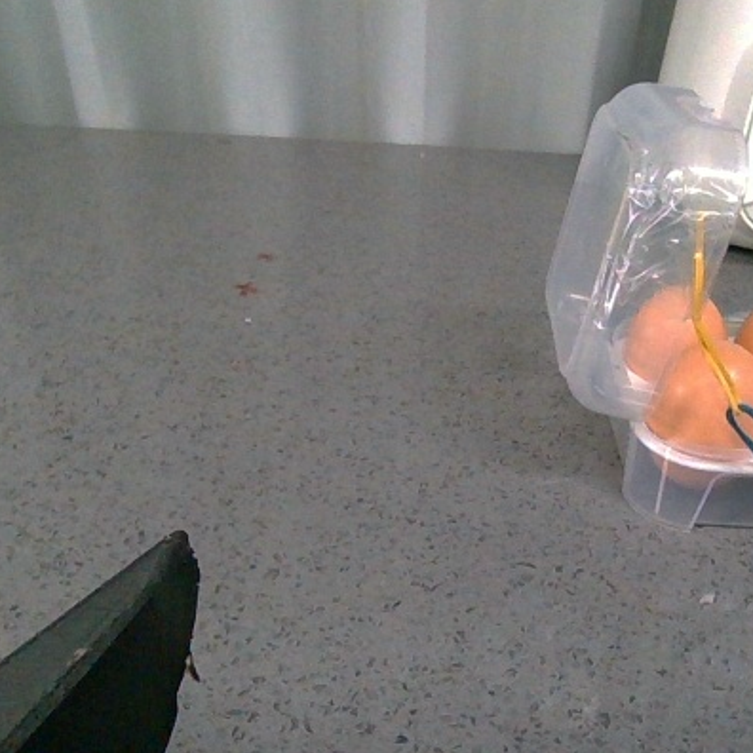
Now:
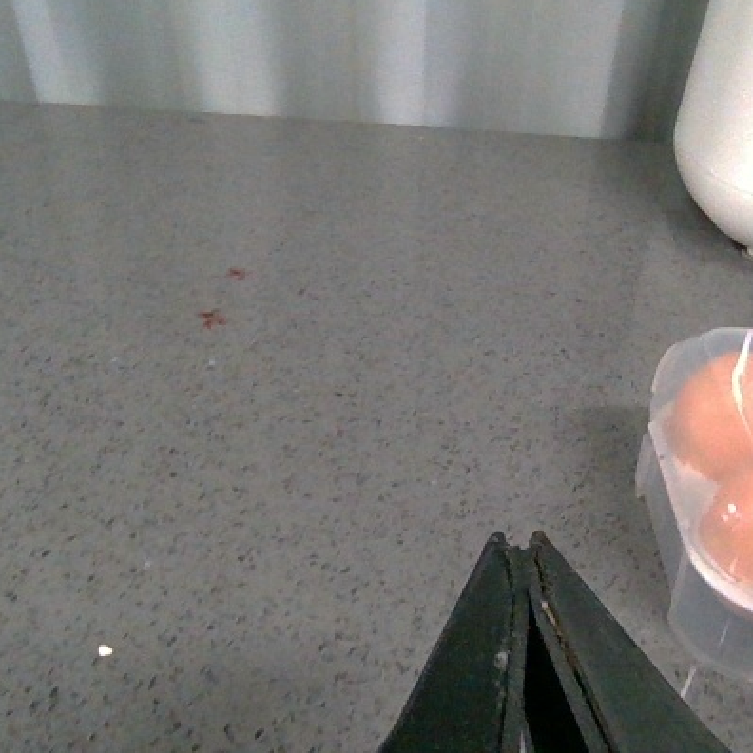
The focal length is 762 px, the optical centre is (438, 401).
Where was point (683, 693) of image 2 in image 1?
[631, 537]
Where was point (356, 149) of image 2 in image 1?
[364, 163]
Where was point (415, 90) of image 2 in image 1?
[417, 113]
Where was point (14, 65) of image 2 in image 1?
[59, 92]
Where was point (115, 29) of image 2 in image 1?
[150, 60]
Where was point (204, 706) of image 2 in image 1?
[258, 540]
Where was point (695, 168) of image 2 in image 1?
hidden
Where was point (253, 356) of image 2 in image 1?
[283, 316]
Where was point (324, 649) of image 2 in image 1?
[349, 506]
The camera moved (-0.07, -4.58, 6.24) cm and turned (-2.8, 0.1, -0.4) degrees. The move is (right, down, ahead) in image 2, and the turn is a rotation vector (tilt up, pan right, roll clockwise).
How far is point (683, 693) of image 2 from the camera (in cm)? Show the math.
In image 1: (631, 537)
Lens distortion: small
With the camera's turn undone = (631, 537) rotated by (2.8, -0.1, 0.4) degrees = (627, 500)
Disparity in y = 500 - 693 = -193 px
Pixels from centre = 500 - 401 = 99 px
Depth = (focal length × move down - pixels from centre × move ahead) / disparity = (762 × (-4.58) - 99 × 6.24) / (-193) = (-3489.96 - 617.76) / (-193) = -4107.72 / (-193) = 21.3 cm
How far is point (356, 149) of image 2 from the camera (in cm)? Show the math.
In image 1: (364, 163)
Lens distortion: small
With the camera's turn undone = (364, 163) rotated by (2.8, -0.1, 0.4) degrees = (363, 121)
Disparity in y = 121 - 149 = -28 px
Pixels from centre = 121 - 401 = -280 px
Depth = (focal length × move down - pixels from centre × move ahead) / disparity = (762 × (-4.58) - (-280) × 6.24) / (-28) = (-3489.96 - (-1747.2)) / (-28) = -1742.76 / (-28) = 62.2 cm
